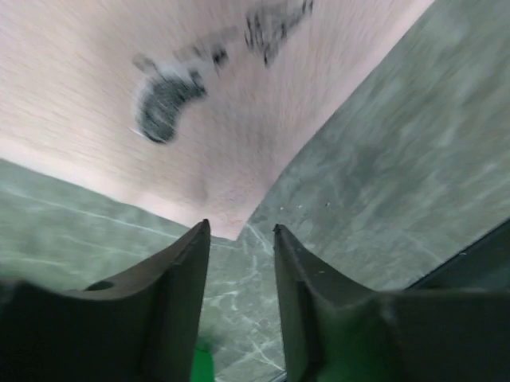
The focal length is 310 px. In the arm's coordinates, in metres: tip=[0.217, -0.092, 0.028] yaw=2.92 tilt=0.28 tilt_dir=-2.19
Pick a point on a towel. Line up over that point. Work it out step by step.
Towel: pixel (172, 107)
Spot straight below the gripper: (238, 200)
Gap right in the picture ≈ -0.027 m
Gap up in the picture ≈ 0.053 m
Picture right, in the arm's axes = (cos(yaw), sin(yaw)) = (cos(2.92), sin(2.92)) = (-0.976, 0.220)
Picture up, in the arm's axes = (-sin(yaw), cos(yaw)) = (-0.220, -0.976)
Move = gap right × picture right + gap up × picture up = -0.027 × (-0.976, 0.220) + 0.053 × (-0.220, -0.976) = (0.015, -0.058) m
New position = tip + move = (0.217, -0.092) + (0.015, -0.058) = (0.232, -0.150) m
Length of the move = √(0.015² + (-0.058)²) = 0.060 m
Lined up to begin with (within 0.02 m)? 0.060 ≥ 0.02, so no
